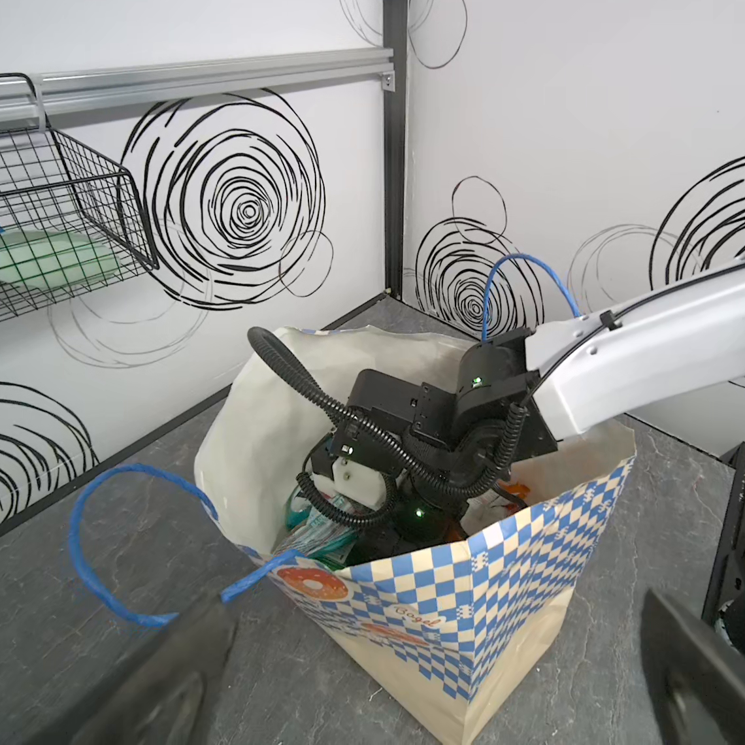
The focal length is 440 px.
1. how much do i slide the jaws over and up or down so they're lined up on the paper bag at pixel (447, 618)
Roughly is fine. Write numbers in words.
one centimetre right, then seventeen centimetres down
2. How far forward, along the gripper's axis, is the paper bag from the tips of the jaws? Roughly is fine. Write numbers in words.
eleven centimetres
